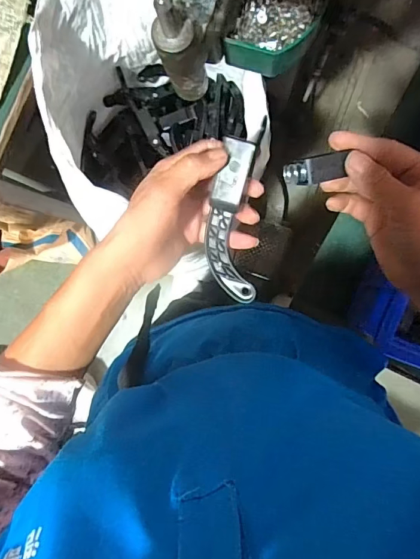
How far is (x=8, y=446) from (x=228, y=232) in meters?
0.231

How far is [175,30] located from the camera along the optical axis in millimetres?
338

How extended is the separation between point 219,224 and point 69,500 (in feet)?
0.750

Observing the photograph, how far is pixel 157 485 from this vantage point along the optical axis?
0.655 feet

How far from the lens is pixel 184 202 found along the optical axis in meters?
0.342

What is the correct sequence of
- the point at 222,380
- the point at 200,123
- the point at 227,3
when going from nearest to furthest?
1. the point at 222,380
2. the point at 227,3
3. the point at 200,123

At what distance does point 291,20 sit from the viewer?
1.409ft

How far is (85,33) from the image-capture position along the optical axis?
0.564 metres

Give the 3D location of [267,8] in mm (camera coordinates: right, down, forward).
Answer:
(60, -282, 432)

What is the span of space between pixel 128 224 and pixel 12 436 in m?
0.171

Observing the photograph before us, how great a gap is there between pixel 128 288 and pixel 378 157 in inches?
8.47

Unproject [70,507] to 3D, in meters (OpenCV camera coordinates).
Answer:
(-0.066, 0.108, 0.195)

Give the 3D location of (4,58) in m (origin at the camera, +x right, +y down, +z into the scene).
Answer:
(-0.245, -0.265, 0.496)

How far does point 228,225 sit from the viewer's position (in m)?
0.350

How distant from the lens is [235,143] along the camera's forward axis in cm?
30.8

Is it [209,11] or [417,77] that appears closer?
[209,11]

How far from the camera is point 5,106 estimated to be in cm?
53.1

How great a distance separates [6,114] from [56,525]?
0.513 m

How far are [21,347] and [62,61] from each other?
42.9 cm

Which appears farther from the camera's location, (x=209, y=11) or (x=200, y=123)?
(x=200, y=123)

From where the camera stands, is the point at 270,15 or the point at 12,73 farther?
the point at 12,73

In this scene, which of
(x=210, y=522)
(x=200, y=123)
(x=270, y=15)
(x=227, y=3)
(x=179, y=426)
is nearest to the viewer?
(x=210, y=522)

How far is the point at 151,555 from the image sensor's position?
0.553 feet
